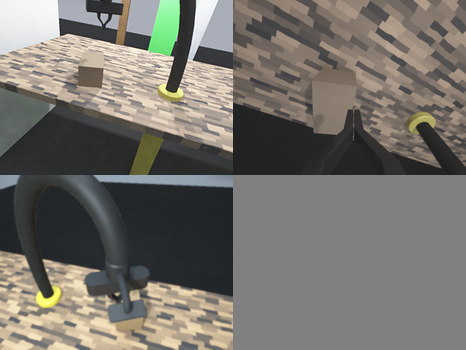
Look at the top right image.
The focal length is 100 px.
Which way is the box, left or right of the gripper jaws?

left

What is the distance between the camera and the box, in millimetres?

191

